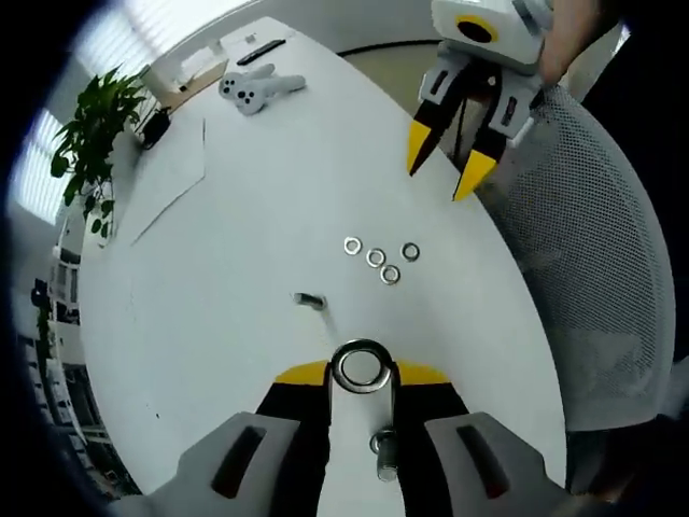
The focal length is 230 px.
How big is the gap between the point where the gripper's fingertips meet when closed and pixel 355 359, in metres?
0.10

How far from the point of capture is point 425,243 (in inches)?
8.93

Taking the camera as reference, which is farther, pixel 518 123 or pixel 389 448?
pixel 389 448

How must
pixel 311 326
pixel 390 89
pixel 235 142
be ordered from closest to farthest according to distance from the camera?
pixel 311 326 < pixel 235 142 < pixel 390 89

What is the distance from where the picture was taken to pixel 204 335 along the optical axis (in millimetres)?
232

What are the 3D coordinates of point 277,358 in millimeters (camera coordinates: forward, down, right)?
(217, 103, -84)

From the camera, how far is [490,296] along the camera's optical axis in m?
0.20

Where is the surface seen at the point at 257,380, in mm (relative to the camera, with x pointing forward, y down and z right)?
(212, 133, -110)

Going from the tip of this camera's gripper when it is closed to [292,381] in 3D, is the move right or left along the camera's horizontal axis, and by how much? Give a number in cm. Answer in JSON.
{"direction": "left", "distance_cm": 2.3}

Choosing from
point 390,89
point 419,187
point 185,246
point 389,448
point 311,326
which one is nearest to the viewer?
point 389,448

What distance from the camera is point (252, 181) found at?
0.28 meters

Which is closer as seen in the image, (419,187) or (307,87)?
(419,187)

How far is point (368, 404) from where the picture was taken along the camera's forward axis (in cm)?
19.5

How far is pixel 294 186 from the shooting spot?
26.3 centimetres

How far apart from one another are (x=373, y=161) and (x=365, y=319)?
0.18 metres

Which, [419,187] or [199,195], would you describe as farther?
[199,195]

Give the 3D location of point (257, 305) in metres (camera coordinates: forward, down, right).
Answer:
(0.233, 0.049, -0.109)

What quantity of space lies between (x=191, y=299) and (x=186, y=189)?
0.640ft

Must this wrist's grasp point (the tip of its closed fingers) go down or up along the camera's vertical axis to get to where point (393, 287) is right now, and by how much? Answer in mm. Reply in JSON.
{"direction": "up", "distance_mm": 25}

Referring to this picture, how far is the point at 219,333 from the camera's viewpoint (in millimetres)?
230

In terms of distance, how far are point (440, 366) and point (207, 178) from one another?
415 mm

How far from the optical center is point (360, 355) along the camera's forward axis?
0.21m

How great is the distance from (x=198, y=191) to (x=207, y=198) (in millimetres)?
34

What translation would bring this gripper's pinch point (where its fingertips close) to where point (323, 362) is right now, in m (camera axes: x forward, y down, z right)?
(-0.017, 0.001, -0.014)

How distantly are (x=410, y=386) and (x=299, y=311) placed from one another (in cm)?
16.7

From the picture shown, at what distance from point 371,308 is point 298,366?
129 millimetres

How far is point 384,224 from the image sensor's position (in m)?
0.24
